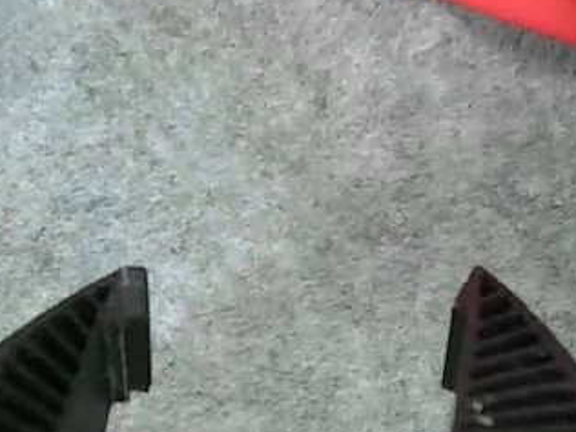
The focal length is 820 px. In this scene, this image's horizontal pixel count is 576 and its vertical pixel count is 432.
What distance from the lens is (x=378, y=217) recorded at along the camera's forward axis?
8.14 inches

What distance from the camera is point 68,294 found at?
207mm

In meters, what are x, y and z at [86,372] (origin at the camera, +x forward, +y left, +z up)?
(0.109, 0.027, -0.021)

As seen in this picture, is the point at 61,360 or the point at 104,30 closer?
the point at 61,360

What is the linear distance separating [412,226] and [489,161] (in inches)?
0.95

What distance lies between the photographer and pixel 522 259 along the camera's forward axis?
0.712 feet

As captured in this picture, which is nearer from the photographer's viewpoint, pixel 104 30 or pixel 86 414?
pixel 86 414

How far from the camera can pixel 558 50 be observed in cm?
19.6

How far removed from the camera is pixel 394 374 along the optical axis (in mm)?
225

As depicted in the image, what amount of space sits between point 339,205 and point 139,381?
0.092 m

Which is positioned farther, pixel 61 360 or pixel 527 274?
pixel 527 274

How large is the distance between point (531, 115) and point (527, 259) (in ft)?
0.125

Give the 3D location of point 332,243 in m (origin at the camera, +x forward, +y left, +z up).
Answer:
(0.207, -0.011, -0.007)

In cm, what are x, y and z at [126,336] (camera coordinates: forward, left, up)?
(12.0, 2.4, -1.8)

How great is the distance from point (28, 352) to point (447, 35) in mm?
125

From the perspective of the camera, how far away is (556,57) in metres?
0.197

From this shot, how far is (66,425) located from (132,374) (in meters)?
0.024

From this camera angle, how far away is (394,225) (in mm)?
208

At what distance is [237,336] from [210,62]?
71 millimetres

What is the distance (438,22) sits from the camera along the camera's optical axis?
189mm

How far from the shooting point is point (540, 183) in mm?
209
